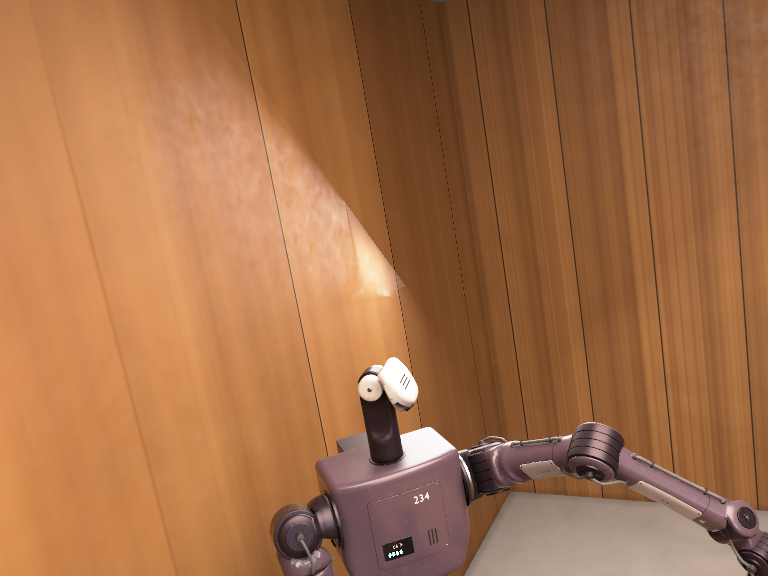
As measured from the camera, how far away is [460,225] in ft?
11.435

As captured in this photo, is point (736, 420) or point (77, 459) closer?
point (77, 459)

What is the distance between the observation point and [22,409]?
4.461 feet

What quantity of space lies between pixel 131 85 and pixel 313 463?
1.234 meters

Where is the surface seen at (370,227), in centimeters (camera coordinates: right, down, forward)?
(-5.1, -22.7, 265.5)

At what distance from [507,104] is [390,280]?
1.192 meters

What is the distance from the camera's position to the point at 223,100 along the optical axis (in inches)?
76.48

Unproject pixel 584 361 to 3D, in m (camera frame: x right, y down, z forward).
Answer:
(1.008, 0.370, 3.551)

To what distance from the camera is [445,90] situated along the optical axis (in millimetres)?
3414

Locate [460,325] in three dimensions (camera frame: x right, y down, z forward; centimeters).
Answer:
(36.9, 18.1, 340.7)

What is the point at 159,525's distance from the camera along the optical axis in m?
1.648

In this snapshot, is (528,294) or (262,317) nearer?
(262,317)

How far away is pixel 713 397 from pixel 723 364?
173 mm

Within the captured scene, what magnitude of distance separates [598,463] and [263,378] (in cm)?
104.3

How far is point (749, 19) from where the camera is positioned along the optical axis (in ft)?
9.431

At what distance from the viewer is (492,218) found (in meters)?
3.567

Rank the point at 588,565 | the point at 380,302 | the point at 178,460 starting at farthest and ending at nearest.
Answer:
the point at 588,565, the point at 380,302, the point at 178,460

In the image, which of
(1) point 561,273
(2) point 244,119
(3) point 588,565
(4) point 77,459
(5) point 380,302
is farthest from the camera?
(1) point 561,273

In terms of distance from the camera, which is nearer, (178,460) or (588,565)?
(178,460)

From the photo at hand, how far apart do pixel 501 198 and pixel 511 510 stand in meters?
1.640

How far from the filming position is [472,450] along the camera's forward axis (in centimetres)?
156.8

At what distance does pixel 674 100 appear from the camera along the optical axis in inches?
120.87

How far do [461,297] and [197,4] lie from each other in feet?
6.445
